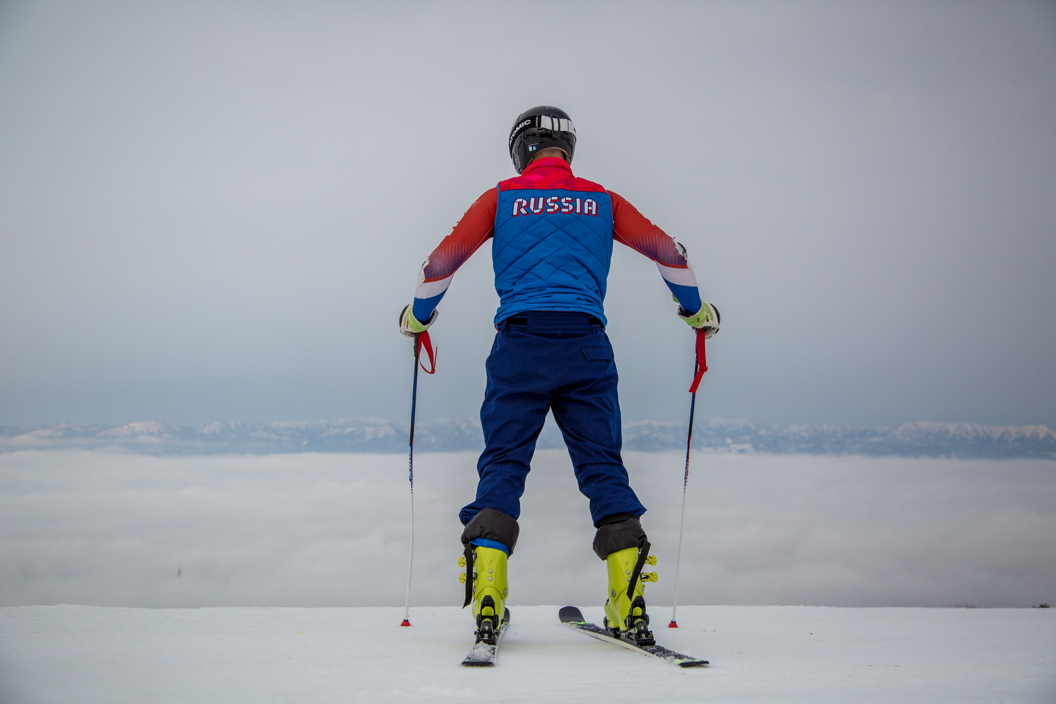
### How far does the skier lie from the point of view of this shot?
~7.7 feet.

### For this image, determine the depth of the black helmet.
~8.6 feet.

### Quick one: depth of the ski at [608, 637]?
~7.7 feet.

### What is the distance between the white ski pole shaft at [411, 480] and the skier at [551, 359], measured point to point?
~2.4 feet.

